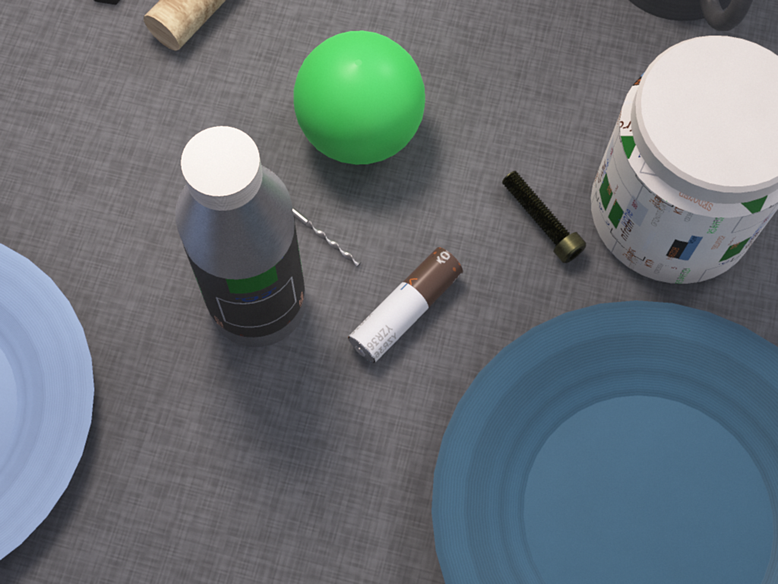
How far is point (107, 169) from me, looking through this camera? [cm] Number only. 61.9
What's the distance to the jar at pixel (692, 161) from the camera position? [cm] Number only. 50.7
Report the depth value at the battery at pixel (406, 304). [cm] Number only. 57.4
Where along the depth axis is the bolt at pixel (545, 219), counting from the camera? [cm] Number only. 59.9
